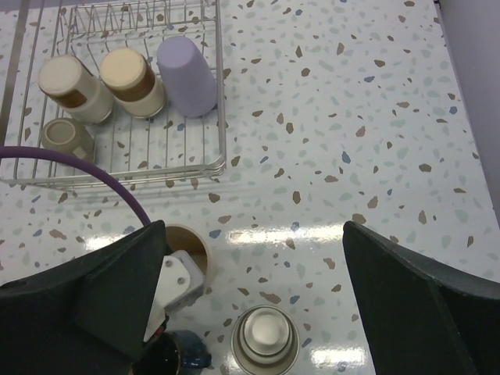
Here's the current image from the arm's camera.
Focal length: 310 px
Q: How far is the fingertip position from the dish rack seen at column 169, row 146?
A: 40.2 cm.
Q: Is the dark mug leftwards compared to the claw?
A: Yes.
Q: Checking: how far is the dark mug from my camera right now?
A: 34.4 cm.
